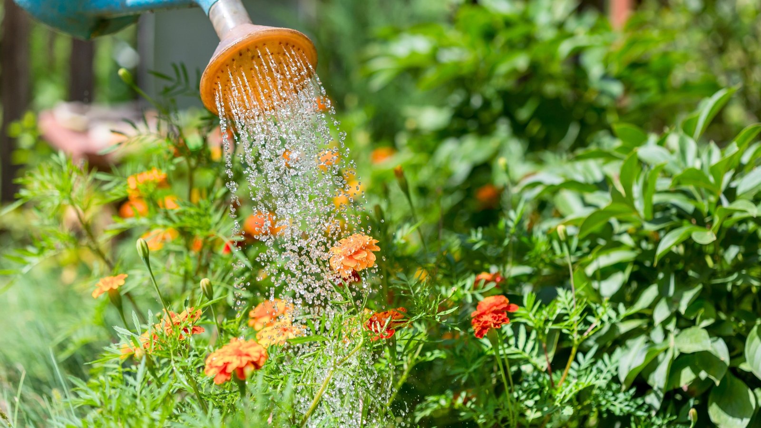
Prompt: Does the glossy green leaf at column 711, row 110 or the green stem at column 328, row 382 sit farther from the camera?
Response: The glossy green leaf

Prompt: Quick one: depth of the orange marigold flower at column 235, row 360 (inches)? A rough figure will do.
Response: 29 inches

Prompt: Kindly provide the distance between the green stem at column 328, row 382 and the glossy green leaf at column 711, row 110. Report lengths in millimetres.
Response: 554 millimetres

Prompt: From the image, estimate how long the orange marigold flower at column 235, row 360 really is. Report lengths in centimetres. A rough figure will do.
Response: 5 centimetres

